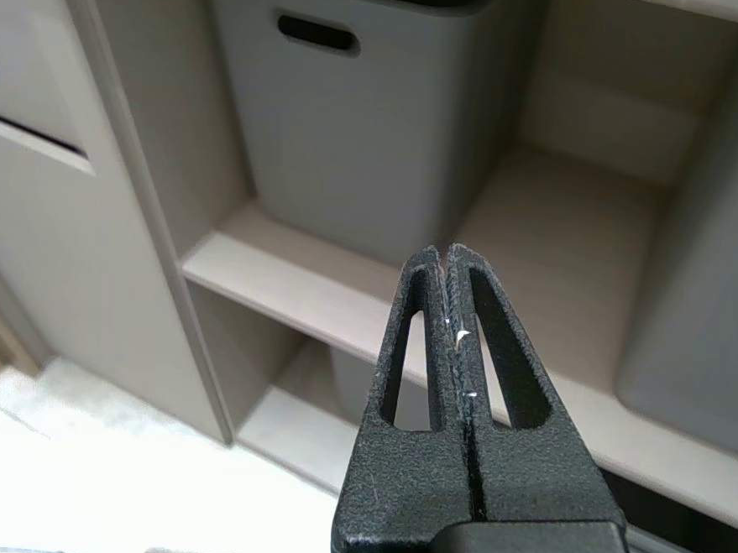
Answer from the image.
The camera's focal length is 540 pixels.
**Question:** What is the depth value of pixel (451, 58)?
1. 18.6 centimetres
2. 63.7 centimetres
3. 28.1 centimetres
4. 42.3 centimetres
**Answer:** 4.

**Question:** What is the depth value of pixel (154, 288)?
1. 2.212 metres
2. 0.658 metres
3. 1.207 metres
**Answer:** 2.

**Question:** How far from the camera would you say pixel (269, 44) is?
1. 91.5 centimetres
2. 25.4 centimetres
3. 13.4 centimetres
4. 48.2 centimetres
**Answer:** 4.

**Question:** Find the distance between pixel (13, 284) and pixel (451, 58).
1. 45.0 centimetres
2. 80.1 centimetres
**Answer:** 2.

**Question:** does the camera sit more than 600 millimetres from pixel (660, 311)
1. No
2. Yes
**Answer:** 1.

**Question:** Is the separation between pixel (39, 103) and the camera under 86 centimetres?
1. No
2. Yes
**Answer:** 2.

